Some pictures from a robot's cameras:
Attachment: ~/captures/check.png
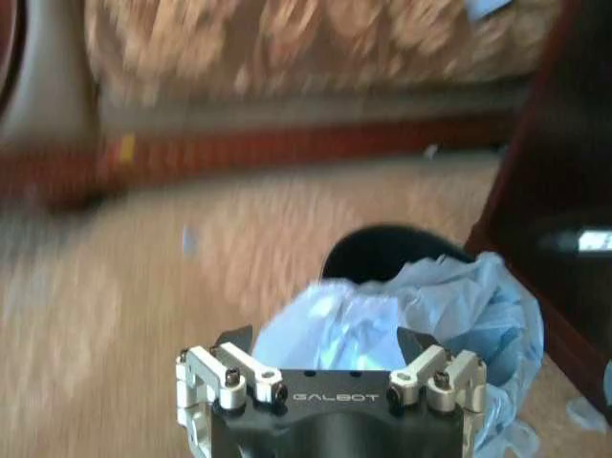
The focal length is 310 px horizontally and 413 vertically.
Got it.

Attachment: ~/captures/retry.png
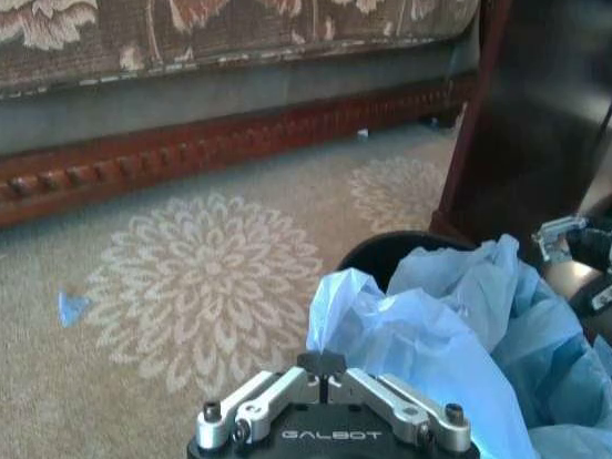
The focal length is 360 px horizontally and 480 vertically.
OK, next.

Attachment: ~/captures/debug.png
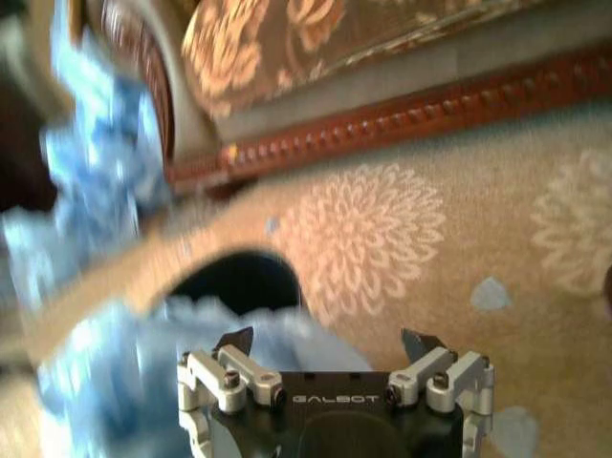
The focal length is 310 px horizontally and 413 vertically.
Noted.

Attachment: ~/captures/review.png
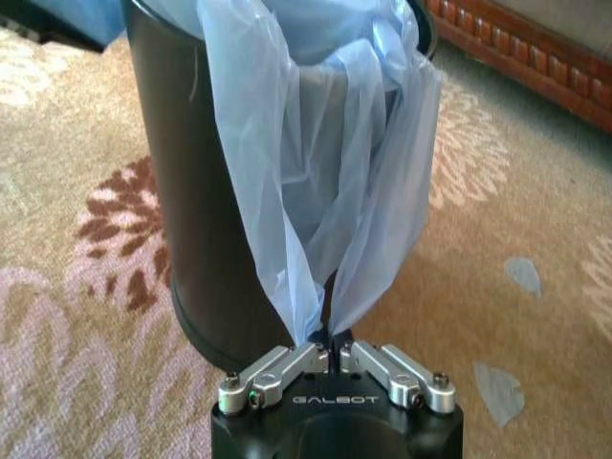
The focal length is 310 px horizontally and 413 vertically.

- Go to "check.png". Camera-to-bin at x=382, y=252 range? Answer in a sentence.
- The distance from the camera to the bin at x=382, y=252 is 44 cm.
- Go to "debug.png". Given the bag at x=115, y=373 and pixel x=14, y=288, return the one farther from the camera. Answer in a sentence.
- Of the bag at x=115, y=373 and pixel x=14, y=288, the more remote from the camera is pixel x=14, y=288.
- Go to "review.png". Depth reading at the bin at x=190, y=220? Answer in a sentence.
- The bin at x=190, y=220 lies at roughly 23 cm from the camera.
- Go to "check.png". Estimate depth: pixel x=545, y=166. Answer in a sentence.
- The distance from the camera to pixel x=545, y=166 is 65 cm.
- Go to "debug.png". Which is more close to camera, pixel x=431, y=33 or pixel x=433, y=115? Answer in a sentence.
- Looking at pixel x=431, y=33 and pixel x=433, y=115, what sits nearer the lens is pixel x=431, y=33.
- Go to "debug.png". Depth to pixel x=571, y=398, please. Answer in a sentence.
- Measured from the camera, pixel x=571, y=398 is 41 cm away.
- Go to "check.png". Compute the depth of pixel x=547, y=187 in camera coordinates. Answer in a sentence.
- The distance from the camera to pixel x=547, y=187 is 65 cm.
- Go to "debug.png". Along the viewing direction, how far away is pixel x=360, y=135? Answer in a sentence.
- In camera coordinates, pixel x=360, y=135 has a depth of 82 cm.
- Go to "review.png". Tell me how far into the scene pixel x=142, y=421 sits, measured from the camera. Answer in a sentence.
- The distance from the camera to pixel x=142, y=421 is 29 cm.
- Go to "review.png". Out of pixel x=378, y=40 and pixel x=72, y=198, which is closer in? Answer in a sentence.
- Of the two, pixel x=378, y=40 and pixel x=72, y=198, the one nearest the camera is pixel x=378, y=40.
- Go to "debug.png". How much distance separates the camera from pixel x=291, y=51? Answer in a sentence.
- Pixel x=291, y=51 appears at a camera distance of 69 cm.
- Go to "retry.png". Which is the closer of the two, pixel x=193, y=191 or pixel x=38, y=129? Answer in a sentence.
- Of pixel x=193, y=191 and pixel x=38, y=129, the one in front from the camera's view is pixel x=38, y=129.
